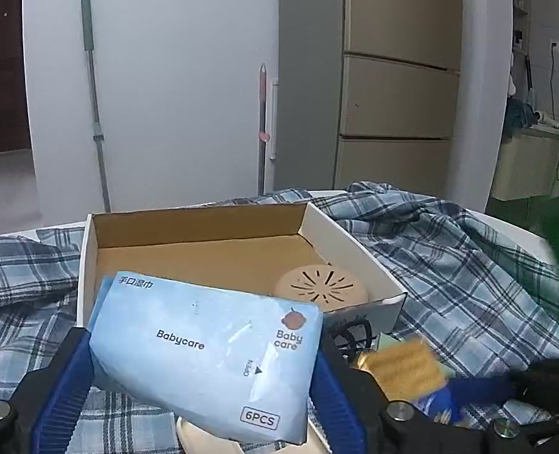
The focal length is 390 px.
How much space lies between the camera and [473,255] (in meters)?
0.391

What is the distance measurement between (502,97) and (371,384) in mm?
1849

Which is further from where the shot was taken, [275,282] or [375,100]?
[375,100]

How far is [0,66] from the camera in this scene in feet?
9.202

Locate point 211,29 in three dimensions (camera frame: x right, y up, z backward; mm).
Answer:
(-219, 731, -1276)

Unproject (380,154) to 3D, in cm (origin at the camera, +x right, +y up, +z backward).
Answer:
(33.5, 23.0, -121.1)

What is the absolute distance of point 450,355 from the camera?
0.285m

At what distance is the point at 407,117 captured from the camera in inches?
47.03

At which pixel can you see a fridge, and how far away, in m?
[394,17], 1.023 m

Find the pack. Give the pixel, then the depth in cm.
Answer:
(406, 365), 20.6 cm

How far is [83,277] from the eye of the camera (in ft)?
0.830

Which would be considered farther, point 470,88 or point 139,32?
point 470,88

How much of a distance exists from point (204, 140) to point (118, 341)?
55.16 inches

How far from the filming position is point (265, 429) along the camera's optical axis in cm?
9.3

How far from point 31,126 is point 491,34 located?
6.128 ft

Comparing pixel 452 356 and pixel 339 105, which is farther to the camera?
pixel 339 105

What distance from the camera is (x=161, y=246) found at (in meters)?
0.384

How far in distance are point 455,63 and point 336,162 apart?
23.88 inches

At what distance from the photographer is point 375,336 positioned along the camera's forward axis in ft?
0.989

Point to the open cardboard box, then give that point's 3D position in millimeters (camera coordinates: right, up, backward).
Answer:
(350, 243), at (68, -15, -367)
